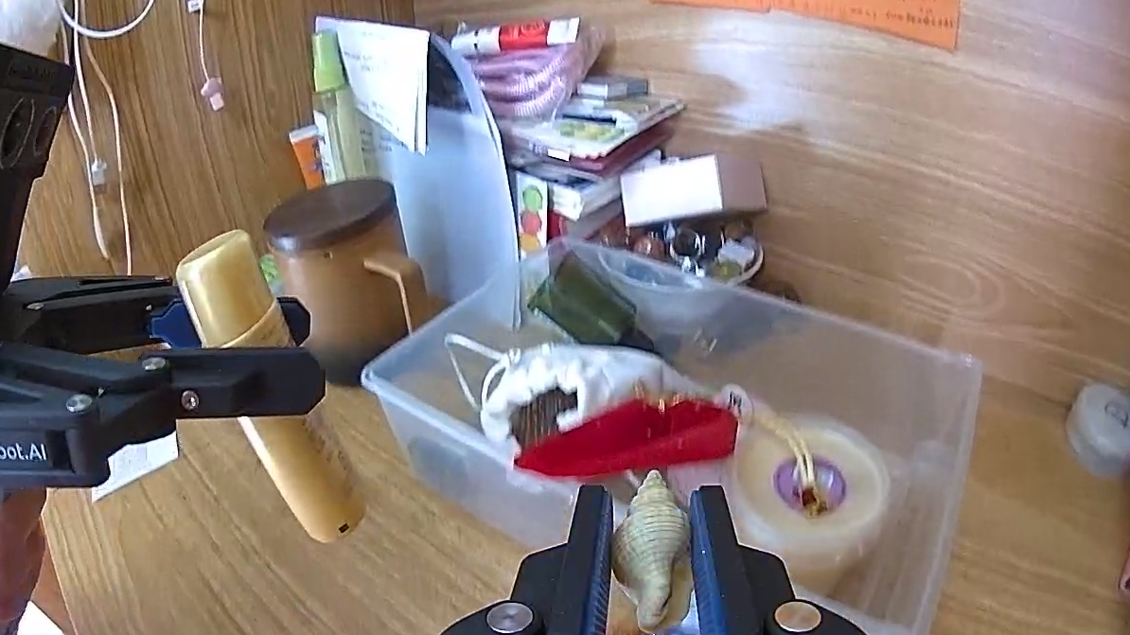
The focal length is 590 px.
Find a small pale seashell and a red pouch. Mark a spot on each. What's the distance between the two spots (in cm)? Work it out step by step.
Small pale seashell: at (650, 546), depth ≈ 11.7 cm
Red pouch: at (587, 449), depth ≈ 21.1 cm
Offset across the image ≈ 2.3 cm
Depth offset = 21.1 - 11.7 = 9.4 cm
Total distance = sqrt(offset across the image^2 + depth offset^2) = sqrt(2.3^2 + 9.4^2) = 9.7 cm
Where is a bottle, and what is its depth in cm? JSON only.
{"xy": [340, 119], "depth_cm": 35.7}
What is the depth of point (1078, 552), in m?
0.247
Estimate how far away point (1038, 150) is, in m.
0.273
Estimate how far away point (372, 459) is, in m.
0.307
